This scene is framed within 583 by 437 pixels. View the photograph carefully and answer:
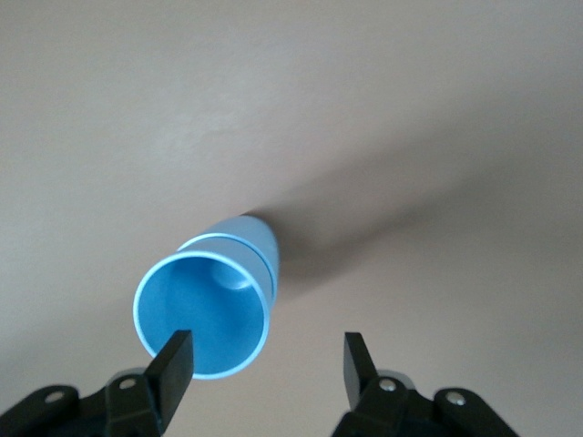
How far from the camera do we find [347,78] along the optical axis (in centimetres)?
31.0

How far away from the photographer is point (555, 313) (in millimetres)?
352

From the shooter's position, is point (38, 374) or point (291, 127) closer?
point (291, 127)

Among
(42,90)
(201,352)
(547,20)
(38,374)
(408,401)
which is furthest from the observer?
(38,374)

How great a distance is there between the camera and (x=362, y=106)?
0.315 m

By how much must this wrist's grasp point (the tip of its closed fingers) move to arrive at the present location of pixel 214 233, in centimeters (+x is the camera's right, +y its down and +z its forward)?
(-4.7, -5.0, 9.5)

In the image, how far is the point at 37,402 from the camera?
0.328ft

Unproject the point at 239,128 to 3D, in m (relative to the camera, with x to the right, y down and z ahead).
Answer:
(-0.051, -0.084, 0.326)

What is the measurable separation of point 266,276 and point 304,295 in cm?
14.4

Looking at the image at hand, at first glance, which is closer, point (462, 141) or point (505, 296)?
point (462, 141)

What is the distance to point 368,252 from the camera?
34.7cm

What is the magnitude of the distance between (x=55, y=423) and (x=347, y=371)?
9.9 centimetres

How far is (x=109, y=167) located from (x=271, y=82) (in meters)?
0.177

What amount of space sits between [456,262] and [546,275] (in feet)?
0.291

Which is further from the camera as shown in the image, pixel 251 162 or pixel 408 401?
pixel 251 162

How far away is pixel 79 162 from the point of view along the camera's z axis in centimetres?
34.3

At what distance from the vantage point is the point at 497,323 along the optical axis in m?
0.358

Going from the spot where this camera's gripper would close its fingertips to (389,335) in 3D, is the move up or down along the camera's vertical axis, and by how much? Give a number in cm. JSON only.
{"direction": "down", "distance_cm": 6.1}

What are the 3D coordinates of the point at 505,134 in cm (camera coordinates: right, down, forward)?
(19.0, -7.7, 31.4)

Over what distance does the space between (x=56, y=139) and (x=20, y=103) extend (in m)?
0.045

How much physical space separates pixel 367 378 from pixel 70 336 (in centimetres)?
39.4

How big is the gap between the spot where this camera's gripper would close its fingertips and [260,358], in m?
0.238

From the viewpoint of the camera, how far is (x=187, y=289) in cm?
27.3

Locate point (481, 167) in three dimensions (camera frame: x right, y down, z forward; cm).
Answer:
(17.2, -4.9, 32.2)

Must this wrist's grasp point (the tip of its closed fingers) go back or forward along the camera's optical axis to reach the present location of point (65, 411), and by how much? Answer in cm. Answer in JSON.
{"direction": "back", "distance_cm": 6.4}

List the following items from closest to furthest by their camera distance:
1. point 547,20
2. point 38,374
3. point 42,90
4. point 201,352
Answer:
point 201,352 → point 547,20 → point 42,90 → point 38,374

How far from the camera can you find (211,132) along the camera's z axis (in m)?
0.328
